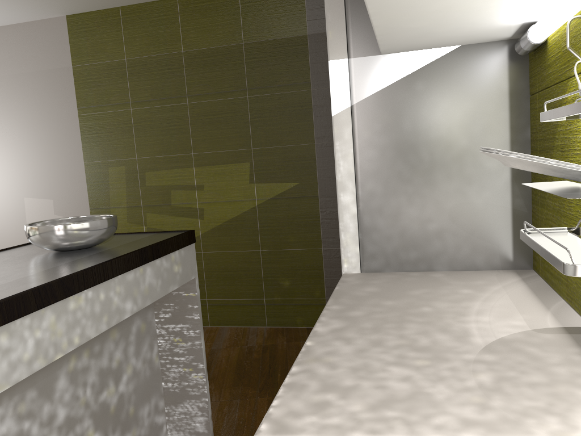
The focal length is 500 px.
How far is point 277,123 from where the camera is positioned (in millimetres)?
4003

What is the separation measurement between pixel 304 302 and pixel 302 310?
0.07 meters

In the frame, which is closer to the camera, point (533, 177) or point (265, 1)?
point (533, 177)

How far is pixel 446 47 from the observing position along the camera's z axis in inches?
47.2

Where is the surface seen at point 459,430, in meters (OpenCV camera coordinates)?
(0.19, 0.23, 0.56)

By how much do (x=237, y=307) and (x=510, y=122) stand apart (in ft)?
11.2

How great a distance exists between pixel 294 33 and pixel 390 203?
295 cm

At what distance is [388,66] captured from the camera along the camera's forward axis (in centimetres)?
124

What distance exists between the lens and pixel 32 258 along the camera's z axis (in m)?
1.69

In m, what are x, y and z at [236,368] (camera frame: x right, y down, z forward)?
(-0.37, 1.03, 3.45)

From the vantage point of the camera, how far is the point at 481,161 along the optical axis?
121 centimetres

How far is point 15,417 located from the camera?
1392 mm

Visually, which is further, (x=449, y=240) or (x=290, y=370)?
(x=449, y=240)

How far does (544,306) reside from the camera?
94 centimetres

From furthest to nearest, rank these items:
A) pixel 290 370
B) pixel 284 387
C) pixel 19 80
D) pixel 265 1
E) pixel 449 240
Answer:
pixel 19 80
pixel 265 1
pixel 449 240
pixel 290 370
pixel 284 387

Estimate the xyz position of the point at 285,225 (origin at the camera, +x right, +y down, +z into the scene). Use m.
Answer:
(-0.04, 0.06, 4.10)

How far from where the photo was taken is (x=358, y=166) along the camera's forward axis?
1.28 meters

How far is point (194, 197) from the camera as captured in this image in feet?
13.9

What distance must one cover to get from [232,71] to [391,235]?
10.1 ft

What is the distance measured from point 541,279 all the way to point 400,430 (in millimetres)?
722

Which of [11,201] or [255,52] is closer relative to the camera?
[255,52]

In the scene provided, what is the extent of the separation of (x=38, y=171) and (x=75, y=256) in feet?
11.0

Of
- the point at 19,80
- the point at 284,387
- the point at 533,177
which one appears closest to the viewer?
the point at 284,387
